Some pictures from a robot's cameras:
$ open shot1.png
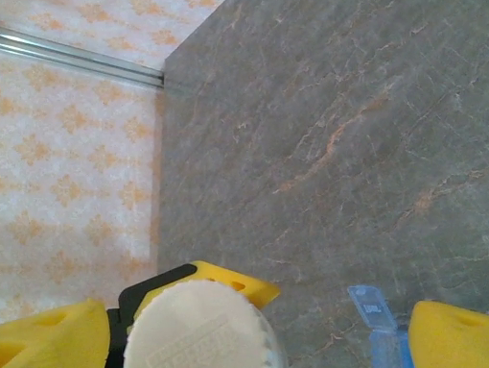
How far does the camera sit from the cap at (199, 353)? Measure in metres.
About 0.103 meters

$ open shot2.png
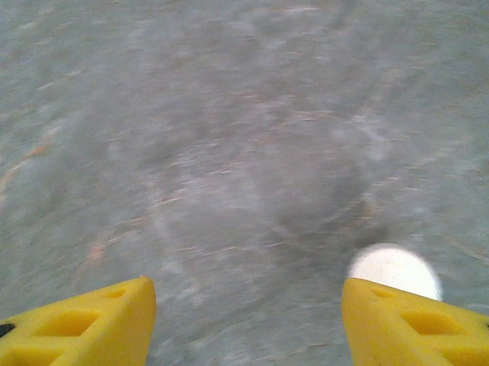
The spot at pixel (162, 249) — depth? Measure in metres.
About 0.206 meters

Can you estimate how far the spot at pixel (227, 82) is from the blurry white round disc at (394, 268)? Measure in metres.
About 0.145 meters

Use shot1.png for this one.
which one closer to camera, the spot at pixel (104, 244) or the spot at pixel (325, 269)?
The spot at pixel (325, 269)

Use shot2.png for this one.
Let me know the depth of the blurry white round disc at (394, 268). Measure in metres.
About 0.148 meters

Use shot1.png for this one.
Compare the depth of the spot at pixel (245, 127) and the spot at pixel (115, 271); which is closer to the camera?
The spot at pixel (245, 127)

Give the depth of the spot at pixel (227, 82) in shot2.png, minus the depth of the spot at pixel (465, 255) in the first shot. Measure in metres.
-0.060 meters

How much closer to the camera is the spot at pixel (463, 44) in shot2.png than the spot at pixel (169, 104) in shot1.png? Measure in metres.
0.584 meters

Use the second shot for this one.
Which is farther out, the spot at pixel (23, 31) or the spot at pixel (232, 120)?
The spot at pixel (23, 31)

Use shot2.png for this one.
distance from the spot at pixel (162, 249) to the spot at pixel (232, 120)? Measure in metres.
About 0.101 meters

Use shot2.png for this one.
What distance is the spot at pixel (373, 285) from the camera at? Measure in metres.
About 0.084 meters

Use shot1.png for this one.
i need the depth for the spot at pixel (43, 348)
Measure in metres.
About 0.069 meters

